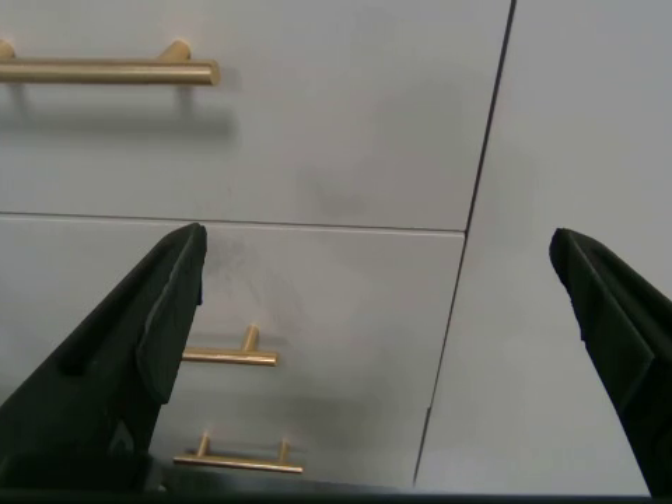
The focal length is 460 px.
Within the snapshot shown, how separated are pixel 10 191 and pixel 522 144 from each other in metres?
0.308

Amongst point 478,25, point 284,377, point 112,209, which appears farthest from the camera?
point 284,377

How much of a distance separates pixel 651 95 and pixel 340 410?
0.385 m

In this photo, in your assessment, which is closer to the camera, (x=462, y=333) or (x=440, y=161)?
(x=440, y=161)

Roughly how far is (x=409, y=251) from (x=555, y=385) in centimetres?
24.6

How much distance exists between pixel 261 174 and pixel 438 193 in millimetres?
108

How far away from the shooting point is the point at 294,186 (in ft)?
0.905

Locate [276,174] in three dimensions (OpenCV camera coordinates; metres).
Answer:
(-0.035, -0.046, 0.270)

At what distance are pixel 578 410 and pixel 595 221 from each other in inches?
11.01

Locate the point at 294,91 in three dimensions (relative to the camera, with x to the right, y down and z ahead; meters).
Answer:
(-0.021, -0.083, 0.235)

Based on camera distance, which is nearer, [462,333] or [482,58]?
[482,58]

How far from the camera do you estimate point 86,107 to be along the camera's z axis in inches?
9.57

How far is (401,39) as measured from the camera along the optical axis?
217 millimetres

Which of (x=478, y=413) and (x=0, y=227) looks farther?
(x=478, y=413)

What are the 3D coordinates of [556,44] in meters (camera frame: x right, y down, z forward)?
(0.106, -0.100, 0.216)

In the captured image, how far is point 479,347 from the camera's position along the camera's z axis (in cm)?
39.3

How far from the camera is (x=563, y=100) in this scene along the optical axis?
23.5 centimetres

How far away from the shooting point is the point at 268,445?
0.551 meters

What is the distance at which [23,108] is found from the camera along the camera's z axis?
9.66 inches

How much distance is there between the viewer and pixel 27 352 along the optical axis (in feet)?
1.378

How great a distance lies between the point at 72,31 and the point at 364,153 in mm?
156

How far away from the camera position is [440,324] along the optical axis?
367 millimetres

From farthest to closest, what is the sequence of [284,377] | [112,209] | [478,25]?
[284,377] → [112,209] → [478,25]
